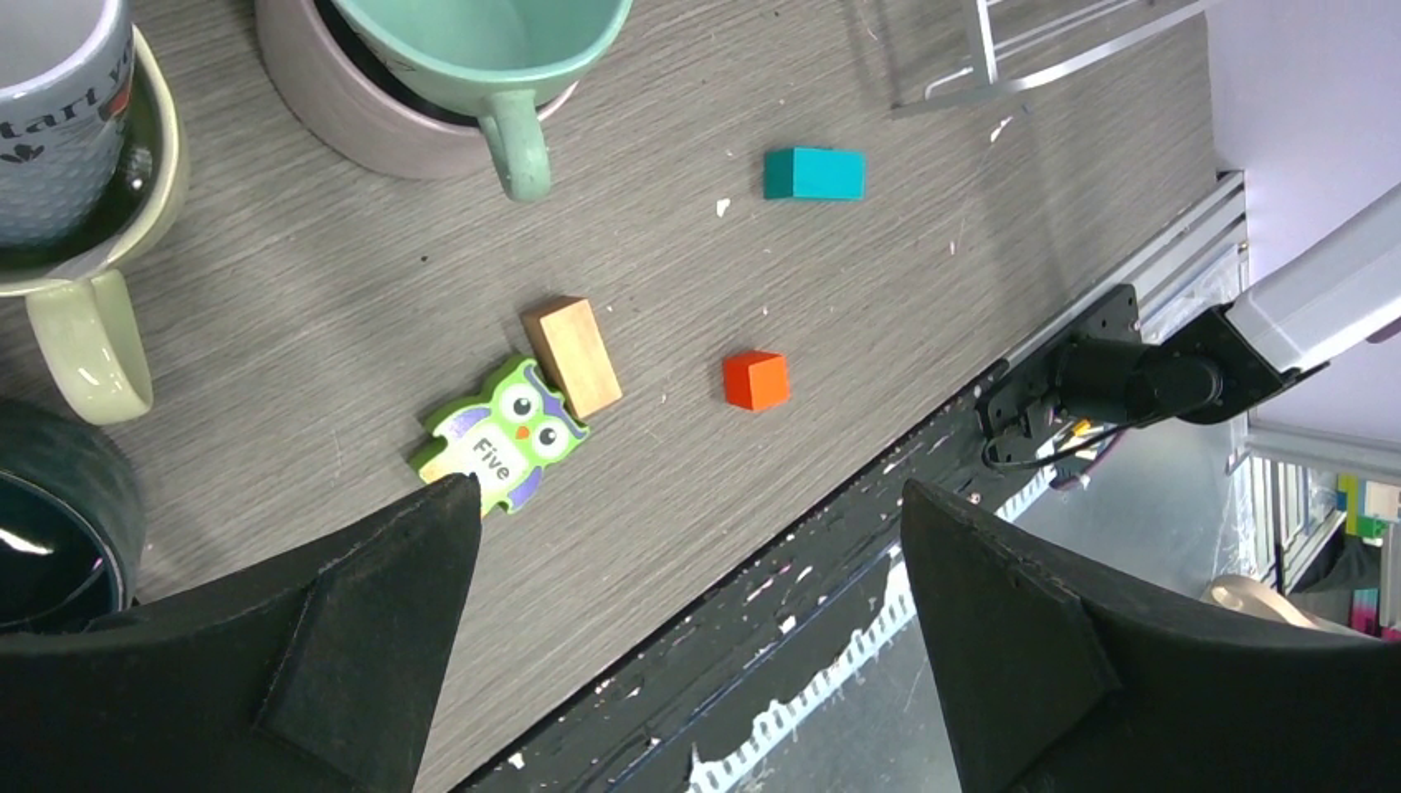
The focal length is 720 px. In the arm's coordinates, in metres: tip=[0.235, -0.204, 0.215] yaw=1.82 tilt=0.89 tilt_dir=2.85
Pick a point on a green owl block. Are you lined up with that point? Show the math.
Green owl block: at (508, 430)
Spot straight below the gripper: (452, 384)
Gap right in the image ~ 0.019 m
Gap up in the image ~ -0.019 m
Image right, in the arm's axes = (cos(yaw), sin(yaw)) = (cos(1.82), sin(1.82)) = (-0.247, 0.969)
Image up, in the arm's axes = (-sin(yaw), cos(yaw)) = (-0.969, -0.247)
Move = gap right * image right + gap up * image up = 0.019 * (-0.247, 0.969) + (-0.019) * (-0.969, -0.247) = (0.014, 0.023) m
New position = tip + move = (0.235, -0.204) + (0.014, 0.023) = (0.249, -0.181) m
Length of the move = sqrt(0.014**2 + 0.023**2) = 0.027 m
Lined up (within 0.02 m)? 0.027 >= 0.02, so no
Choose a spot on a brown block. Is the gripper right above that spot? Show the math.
Brown block: at (562, 329)
Spot straight below the gripper: (452, 384)
Gap right in the image ~ 0.042 m
Gap up in the image ~ 0.024 m
Image right, in the arm's axes = (cos(yaw), sin(yaw)) = (cos(1.82), sin(1.82)) = (-0.247, 0.969)
Image up, in the arm's axes = (-sin(yaw), cos(yaw)) = (-0.969, -0.247)
Move = gap right * image right + gap up * image up = 0.042 * (-0.247, 0.969) + 0.024 * (-0.969, -0.247) = (-0.034, 0.035) m
New position = tip + move = (0.235, -0.204) + (-0.034, 0.035) = (0.201, -0.169) m
Length of the move = sqrt((-0.034)**2 + 0.035**2) = 0.049 m
Lined up (within 0.02 m)? 0.049 >= 0.02, so no
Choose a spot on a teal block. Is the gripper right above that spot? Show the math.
Teal block: at (810, 174)
Spot straight below the gripper: (452, 384)
Gap right in the image ~ 0.179 m
Gap up in the image ~ 0.102 m
Image right, in the arm's axes = (cos(yaw), sin(yaw)) = (cos(1.82), sin(1.82)) = (-0.247, 0.969)
Image up, in the arm's axes = (-sin(yaw), cos(yaw)) = (-0.969, -0.247)
Move = gap right * image right + gap up * image up = 0.179 * (-0.247, 0.969) + 0.102 * (-0.969, -0.247) = (-0.143, 0.148) m
New position = tip + move = (0.235, -0.204) + (-0.143, 0.148) = (0.092, -0.056) m
Length of the move = sqrt((-0.143)**2 + 0.148**2) = 0.206 m
Lined up (within 0.02 m)? 0.206 >= 0.02, so no
